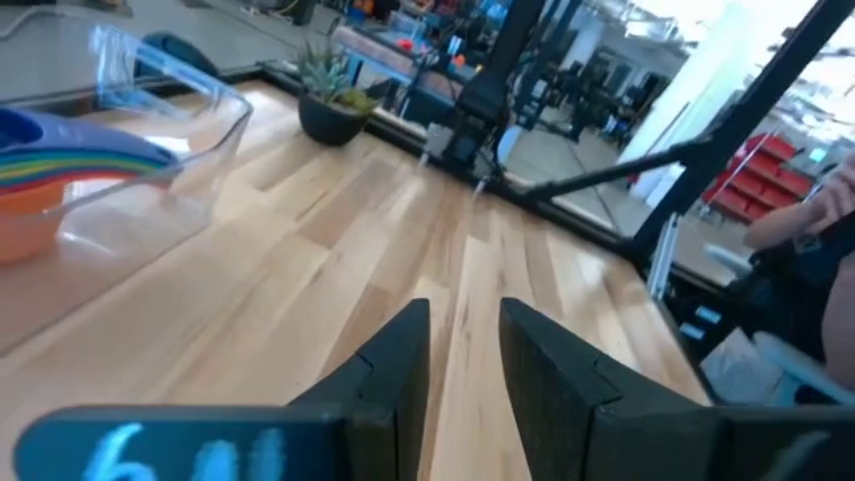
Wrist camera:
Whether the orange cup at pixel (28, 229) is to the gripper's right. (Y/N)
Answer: N
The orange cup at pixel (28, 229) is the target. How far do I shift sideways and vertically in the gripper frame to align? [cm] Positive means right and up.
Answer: (-25, -2)
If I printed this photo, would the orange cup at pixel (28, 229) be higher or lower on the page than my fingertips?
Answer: higher
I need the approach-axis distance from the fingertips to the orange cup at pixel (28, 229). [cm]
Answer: 14
